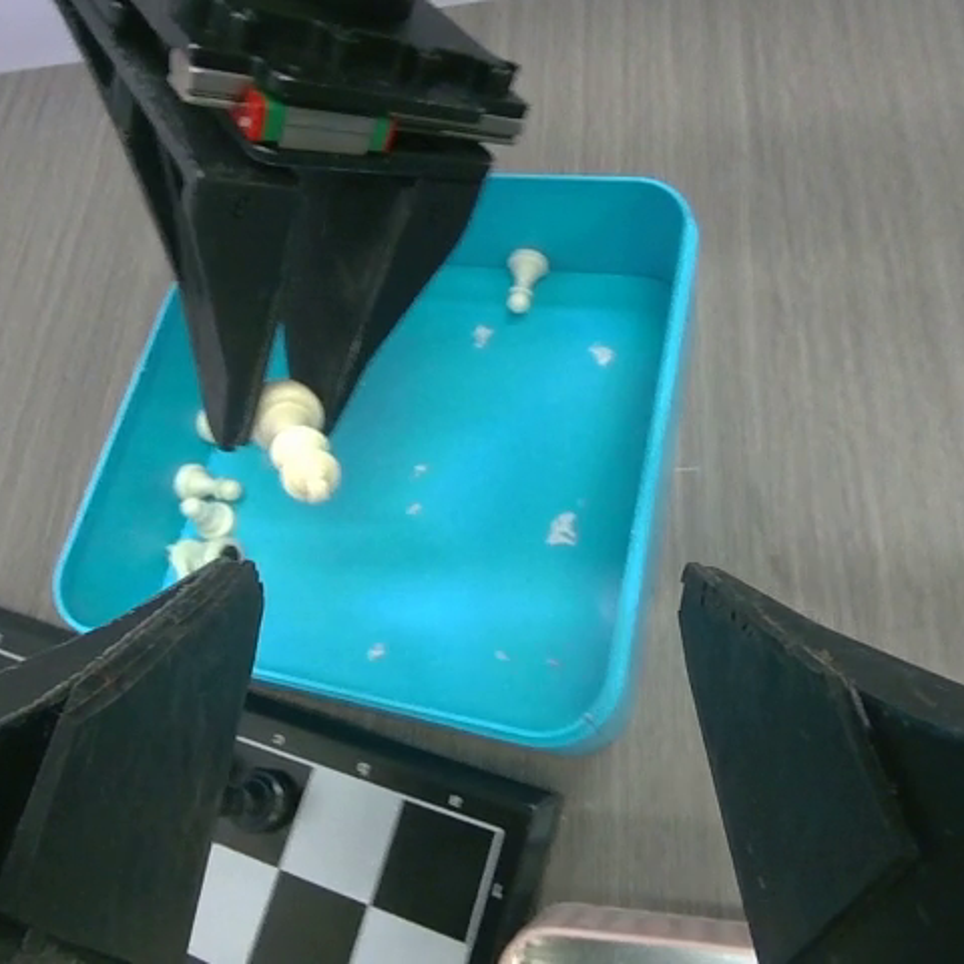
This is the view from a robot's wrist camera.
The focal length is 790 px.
Of the white pawn at (529, 266) and the blue tray at (426, 597), the object located farther from the end-effector's fingertips is the white pawn.
Vertical direction of the small pawn at (193, 483) from the white pawn at (529, 266) in the frame: down
To place the small pawn at (193, 483) at the white pawn at (529, 266), the robot would have to move it horizontally to the right in the image.
